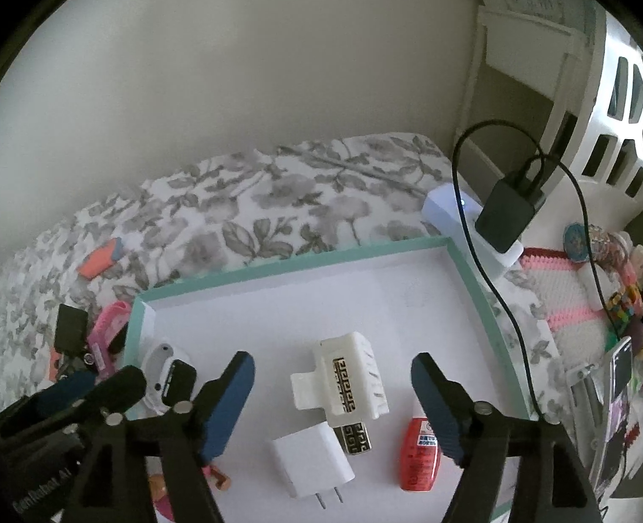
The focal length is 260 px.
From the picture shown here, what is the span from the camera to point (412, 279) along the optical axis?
220mm

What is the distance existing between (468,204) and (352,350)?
0.21m

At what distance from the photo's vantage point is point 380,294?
213 mm

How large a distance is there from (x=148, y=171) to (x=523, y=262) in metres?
0.61

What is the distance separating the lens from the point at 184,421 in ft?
0.20

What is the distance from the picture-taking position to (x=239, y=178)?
332mm

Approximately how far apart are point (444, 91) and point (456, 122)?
7.5 centimetres

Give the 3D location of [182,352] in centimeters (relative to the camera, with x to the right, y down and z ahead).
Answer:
(-11.7, 7.3, 18.6)

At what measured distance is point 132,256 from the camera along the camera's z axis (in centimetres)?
26.3

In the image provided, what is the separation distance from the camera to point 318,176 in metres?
0.32

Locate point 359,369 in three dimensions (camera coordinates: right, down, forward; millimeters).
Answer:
(20, 58, 130)

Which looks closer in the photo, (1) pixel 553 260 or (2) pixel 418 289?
(2) pixel 418 289

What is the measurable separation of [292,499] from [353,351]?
0.391 ft

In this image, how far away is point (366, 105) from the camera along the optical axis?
383 mm

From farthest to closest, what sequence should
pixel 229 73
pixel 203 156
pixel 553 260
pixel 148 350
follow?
1. pixel 203 156
2. pixel 229 73
3. pixel 553 260
4. pixel 148 350

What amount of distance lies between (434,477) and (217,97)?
518mm

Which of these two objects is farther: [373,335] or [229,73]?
[229,73]

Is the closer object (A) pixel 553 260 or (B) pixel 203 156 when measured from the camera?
(A) pixel 553 260

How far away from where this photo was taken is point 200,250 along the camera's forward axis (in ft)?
0.84

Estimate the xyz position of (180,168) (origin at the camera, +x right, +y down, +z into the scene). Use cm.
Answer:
(-25.7, -17.6, 40.6)

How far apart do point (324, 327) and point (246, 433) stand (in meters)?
0.10

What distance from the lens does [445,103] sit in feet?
1.25

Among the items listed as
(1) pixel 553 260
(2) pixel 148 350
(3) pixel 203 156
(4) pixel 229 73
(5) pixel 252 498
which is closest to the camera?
(5) pixel 252 498
